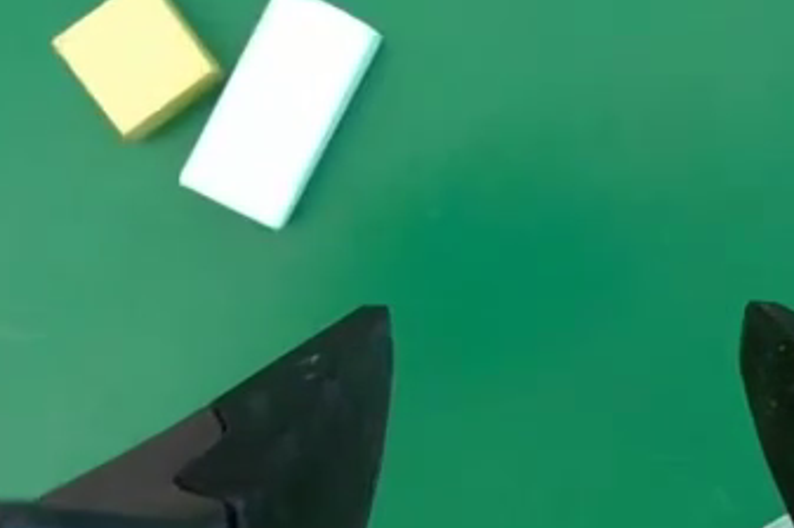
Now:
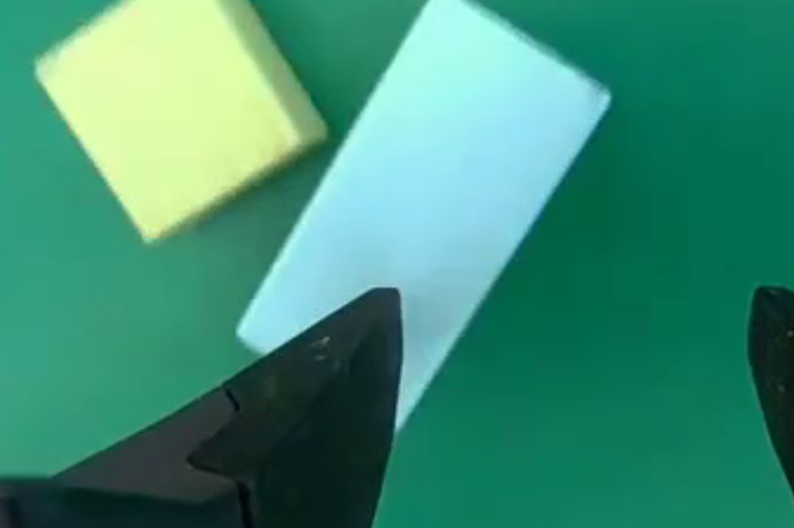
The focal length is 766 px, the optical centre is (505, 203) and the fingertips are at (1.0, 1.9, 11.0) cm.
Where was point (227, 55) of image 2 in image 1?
[165, 28]
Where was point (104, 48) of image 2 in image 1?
[95, 26]
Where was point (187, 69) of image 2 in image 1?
[145, 34]
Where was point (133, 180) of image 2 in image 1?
[114, 96]
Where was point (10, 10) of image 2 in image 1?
[29, 17]
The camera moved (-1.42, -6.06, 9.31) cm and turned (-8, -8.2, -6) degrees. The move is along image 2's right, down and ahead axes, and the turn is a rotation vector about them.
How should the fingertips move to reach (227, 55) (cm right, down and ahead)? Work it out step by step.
Same point in image 1: (165, 28)
Lens distortion: small
Without the rotation = (165, 28) rotated by (8, 8.2, 6) degrees = (302, -106)
Parallax in y = -106 - 55 = -161 px
Pixels from centre = -106 - 203 = -309 px
Depth = (focal length × move down - pixels from centre × move ahead) / parallax = (766 × (-6.06) - (-309) × 9.31) / (-161) = (-4641.96 - (-2876.79)) / (-161) = -1765.17 / (-161) = 11.0 cm
Right of the camera = (x - centre x) × depth / focal length = (227 - 505) × 11.0 / 766 = -4.0 cm
Down from the camera = (y - centre y) × depth / focal length = (55 - 203) × 11.0 / 766 = -2.1 cm
From the fingertips = (right, down, depth) - fingertips = (-4.0, -2.1, 11.0) - (1.0, 1.9, 11.0) = (-5.0, -4.0, 0.0) cm
Between the fingers? no
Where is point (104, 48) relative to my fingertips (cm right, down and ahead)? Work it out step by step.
Same point in image 1: (95, 26)
Lens distortion: small
Without the rotation = (95, 26) rotated by (8, 8.2, 6) degrees = (237, -112)
Parallax in y = -112 - 48 = -160 px
Pixels from centre = -112 - 203 = -315 px
Depth = (focal length × move down - pixels from centre × move ahead) / parallax = (766 × (-6.06) - (-315) × 9.31) / (-160) = (-4641.96 - (-2932.65)) / (-160) = -1709.31 / (-160) = 10.7 cm
Right of the camera = (x - centre x) × depth / focal length = (104 - 505) × 10.7 / 766 = -5.6 cm
Down from the camera = (y - centre y) × depth / focal length = (48 - 203) × 10.7 / 766 = -2.2 cm
From the fingertips = (right, down, depth) - fingertips = (-5.6, -2.2, 10.7) - (1.0, 1.9, 11.0) = (-6.6, -4.1, -0.3) cm
Between the fingers? no
